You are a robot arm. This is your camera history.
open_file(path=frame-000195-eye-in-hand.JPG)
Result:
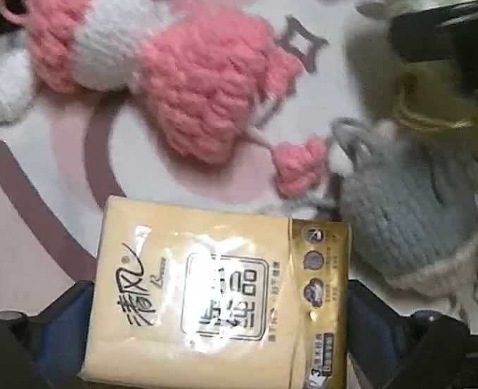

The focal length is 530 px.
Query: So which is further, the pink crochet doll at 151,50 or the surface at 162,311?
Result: The pink crochet doll at 151,50
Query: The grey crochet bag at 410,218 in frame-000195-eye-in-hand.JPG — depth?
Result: 17.2 centimeters
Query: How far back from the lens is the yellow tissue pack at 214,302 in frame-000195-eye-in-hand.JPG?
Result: 12.9 centimeters
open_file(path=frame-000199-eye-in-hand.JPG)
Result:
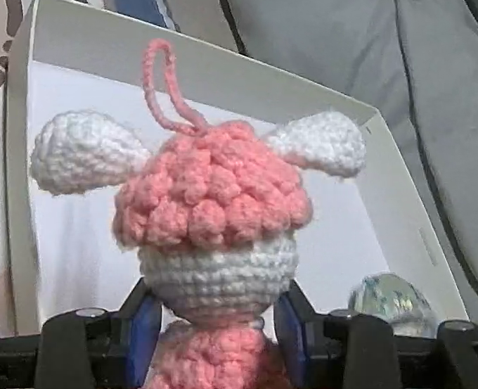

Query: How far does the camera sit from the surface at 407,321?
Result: 33.9 centimeters
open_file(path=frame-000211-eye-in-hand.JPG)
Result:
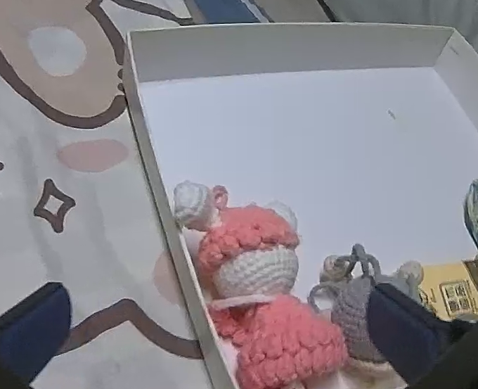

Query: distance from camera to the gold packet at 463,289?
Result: 31.2 centimeters
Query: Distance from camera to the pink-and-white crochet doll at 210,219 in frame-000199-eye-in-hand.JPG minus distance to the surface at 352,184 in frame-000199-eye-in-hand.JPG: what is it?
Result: -34.3 centimeters
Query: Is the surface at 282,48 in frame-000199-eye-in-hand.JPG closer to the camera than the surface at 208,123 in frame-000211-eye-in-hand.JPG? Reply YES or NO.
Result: NO
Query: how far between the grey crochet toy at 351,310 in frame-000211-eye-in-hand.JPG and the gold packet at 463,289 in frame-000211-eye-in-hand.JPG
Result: 9.6 centimeters
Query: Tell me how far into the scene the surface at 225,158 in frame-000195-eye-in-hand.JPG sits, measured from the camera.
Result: 19.7 centimeters
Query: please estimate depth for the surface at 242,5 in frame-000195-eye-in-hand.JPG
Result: 25.2 centimeters
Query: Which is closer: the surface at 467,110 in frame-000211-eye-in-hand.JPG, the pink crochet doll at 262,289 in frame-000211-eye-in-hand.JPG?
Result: The pink crochet doll at 262,289 in frame-000211-eye-in-hand.JPG
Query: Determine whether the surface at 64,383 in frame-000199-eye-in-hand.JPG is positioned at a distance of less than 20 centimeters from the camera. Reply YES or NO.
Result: YES
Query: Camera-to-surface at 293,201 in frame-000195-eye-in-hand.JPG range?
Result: 20.5 centimeters
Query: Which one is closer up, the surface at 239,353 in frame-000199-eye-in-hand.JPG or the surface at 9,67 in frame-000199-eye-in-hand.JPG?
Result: The surface at 239,353 in frame-000199-eye-in-hand.JPG
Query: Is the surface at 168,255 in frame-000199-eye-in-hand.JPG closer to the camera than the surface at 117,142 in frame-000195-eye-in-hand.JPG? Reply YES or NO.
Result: YES
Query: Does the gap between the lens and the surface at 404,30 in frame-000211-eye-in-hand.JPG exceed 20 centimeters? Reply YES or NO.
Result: YES
